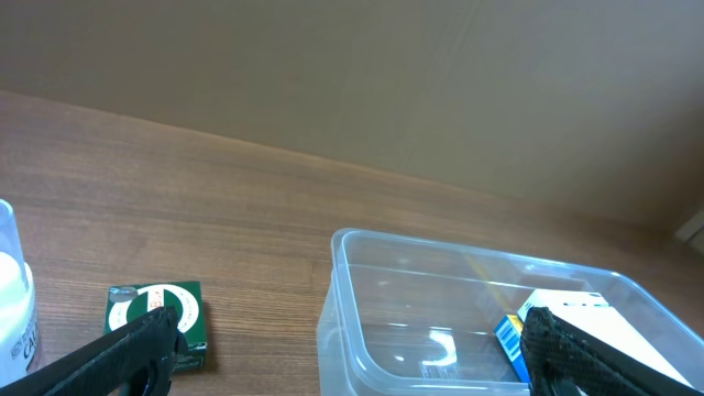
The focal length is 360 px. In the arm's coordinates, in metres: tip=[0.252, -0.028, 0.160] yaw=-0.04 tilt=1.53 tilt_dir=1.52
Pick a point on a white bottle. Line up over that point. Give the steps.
White bottle: at (20, 350)
Going straight down, the gripper lands: below the picture
Offset right in the picture ≈ -0.121 m
Offset up in the picture ≈ 0.035 m
Picture right, in the arm's axes = (cos(yaw), sin(yaw)) = (cos(-0.04), sin(-0.04)) = (0.999, -0.040)
Picture up, in the arm's axes = (-sin(yaw), cos(yaw)) = (0.040, 0.999)
Move = offset right × picture right + offset up × picture up = -0.121 × (0.999, -0.040) + 0.035 × (0.040, 0.999) = (-0.119, 0.040) m
New position = tip + move = (0.252, -0.028) + (-0.119, 0.040) = (0.133, 0.012) m
Distance to move = √((-0.119)² + 0.040²) = 0.126 m
Lined up before moving (within 0.02 m)? 0.126 ≥ 0.02, so no
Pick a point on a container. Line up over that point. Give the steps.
Container: at (424, 293)
Going straight down, the gripper lands: below the picture
Offset right in the picture ≈ 0.109 m
Offset up in the picture ≈ 0.179 m
Picture right, in the arm's axes = (cos(yaw), sin(yaw)) = (cos(-0.04), sin(-0.04)) = (0.999, -0.040)
Picture up, in the arm's axes = (-sin(yaw), cos(yaw)) = (0.040, 0.999)
Move = offset right × picture right + offset up × picture up = 0.109 × (0.999, -0.040) + 0.179 × (0.040, 0.999) = (0.116, 0.174) m
New position = tip + move = (0.252, -0.028) + (0.116, 0.174) = (0.368, 0.146) m
Distance to move = √(0.116² + 0.174²) = 0.209 m
Lined up before moving (within 0.02 m)? 0.209 ≥ 0.02, so no
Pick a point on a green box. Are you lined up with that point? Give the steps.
Green box: at (133, 298)
Going straight down, the gripper lands: below the picture
Offset right in the picture ≈ -0.118 m
Offset up in the picture ≈ 0.120 m
Picture right, in the arm's axes = (cos(yaw), sin(yaw)) = (cos(-0.04), sin(-0.04)) = (0.999, -0.040)
Picture up, in the arm's axes = (-sin(yaw), cos(yaw)) = (0.040, 0.999)
Move = offset right × picture right + offset up × picture up = -0.118 × (0.999, -0.040) + 0.120 × (0.040, 0.999) = (-0.113, 0.125) m
New position = tip + move = (0.252, -0.028) + (-0.113, 0.125) = (0.139, 0.097) m
Distance to move = √((-0.113)² + 0.125²) = 0.169 m
Lined up (within 0.02 m)? 0.169 ≥ 0.02, so no
